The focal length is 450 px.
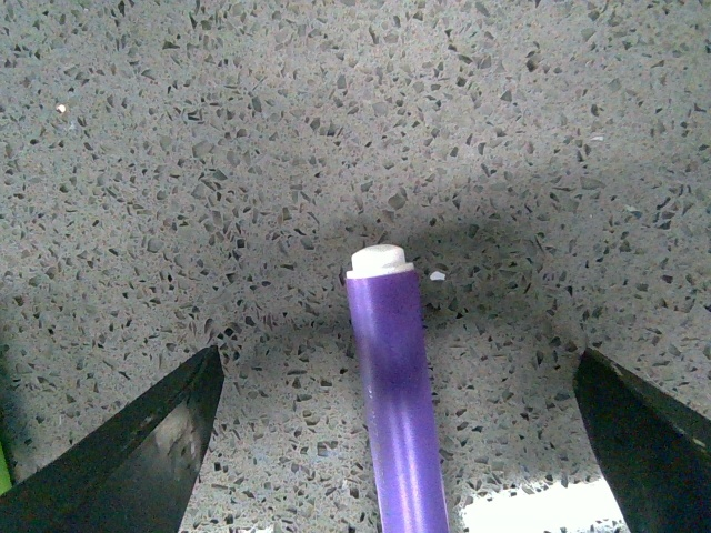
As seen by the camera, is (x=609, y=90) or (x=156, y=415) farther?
(x=609, y=90)

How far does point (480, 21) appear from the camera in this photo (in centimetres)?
10.3

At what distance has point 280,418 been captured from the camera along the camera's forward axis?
109 mm

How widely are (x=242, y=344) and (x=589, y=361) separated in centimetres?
8.0

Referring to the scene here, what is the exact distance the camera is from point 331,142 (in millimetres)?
106

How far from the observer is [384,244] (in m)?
0.099

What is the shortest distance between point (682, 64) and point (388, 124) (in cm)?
6.9

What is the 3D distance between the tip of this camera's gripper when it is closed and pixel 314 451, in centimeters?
3.0

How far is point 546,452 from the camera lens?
105mm

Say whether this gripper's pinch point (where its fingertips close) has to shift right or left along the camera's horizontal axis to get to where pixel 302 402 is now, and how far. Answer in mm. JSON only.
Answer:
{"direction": "left", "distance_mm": 22}

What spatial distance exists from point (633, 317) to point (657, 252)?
0.016 m

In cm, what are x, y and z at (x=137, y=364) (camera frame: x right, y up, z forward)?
(-5.4, -2.3, 11.0)

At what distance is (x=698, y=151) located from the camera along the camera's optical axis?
102 millimetres

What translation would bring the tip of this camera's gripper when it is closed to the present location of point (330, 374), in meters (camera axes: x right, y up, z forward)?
(-0.015, -0.003, 0.007)

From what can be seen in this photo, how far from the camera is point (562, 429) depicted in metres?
0.105

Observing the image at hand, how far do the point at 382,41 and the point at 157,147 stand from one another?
0.060 meters

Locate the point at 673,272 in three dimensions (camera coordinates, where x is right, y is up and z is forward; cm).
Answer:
(7.5, 0.0, 10.3)

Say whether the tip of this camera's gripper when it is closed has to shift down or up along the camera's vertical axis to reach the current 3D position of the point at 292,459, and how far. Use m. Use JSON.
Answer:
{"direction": "down", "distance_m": 0.025}

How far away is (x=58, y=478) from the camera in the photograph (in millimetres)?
61

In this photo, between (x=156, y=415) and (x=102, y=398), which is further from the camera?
(x=102, y=398)

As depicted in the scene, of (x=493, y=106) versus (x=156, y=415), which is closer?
(x=156, y=415)

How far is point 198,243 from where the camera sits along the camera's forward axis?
10.8 cm

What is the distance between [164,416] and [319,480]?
0.050 metres

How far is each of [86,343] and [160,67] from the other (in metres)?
0.071

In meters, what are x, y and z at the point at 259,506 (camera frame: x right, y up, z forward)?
(-0.024, -0.058, 0.110)
